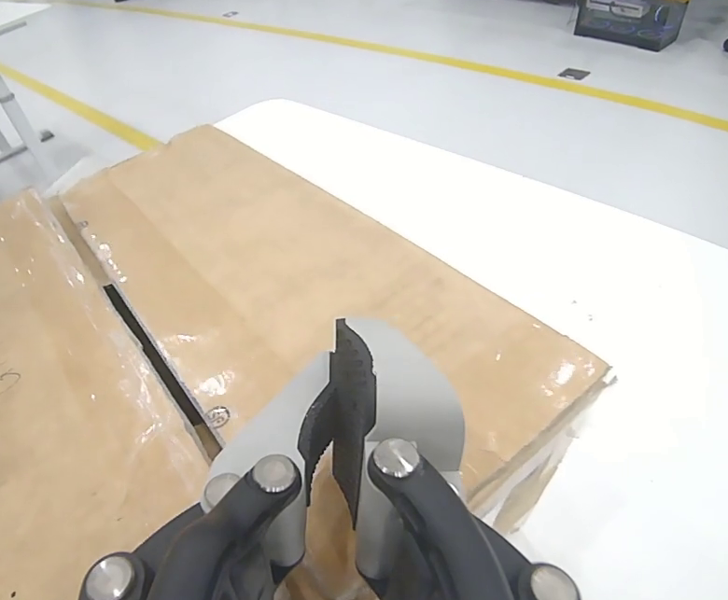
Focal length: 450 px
If you measured straight from the spot at (720, 49) to the box at (43, 440) with a ruler, what would you get, in cm?
=> The box at (43, 440) lies at a distance from the spot at (720, 49) of about 312.2 cm.
If you measured straight from the spot at (378, 174) to the spot at (118, 293) with a ruler, what would you get, in cm?
=> The spot at (118, 293) lies at a distance from the spot at (378, 174) of about 42.5 cm.
If you measured straight from the spot at (377, 13) to the spot at (173, 483) with a ruler, what would you get, in cm?
=> The spot at (173, 483) lies at a distance from the spot at (377, 13) of about 355.1 cm.
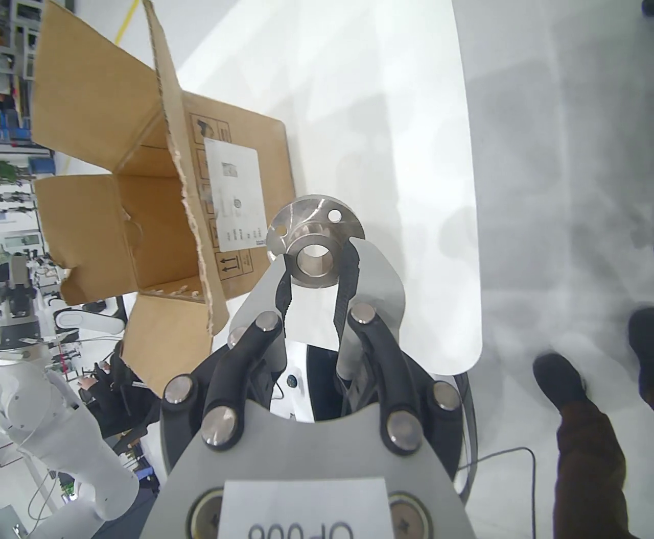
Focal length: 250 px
If you measured straight from the spot at (280, 188) to the spot at (410, 81) with a ruler, what would you get, in cm?
=> The spot at (410, 81) lies at a distance from the spot at (280, 188) of about 20.3 cm.
If you measured straight from the spot at (495, 17) to the spot at (267, 171) with a ruler, what would you get, in cm?
=> The spot at (267, 171) lies at a distance from the spot at (495, 17) of about 82.8 cm.
If you measured straight from the spot at (451, 111) to the spot at (61, 163) with a ruler, what would you get, in cm?
=> The spot at (61, 163) lies at a distance from the spot at (451, 111) of about 644.7 cm.
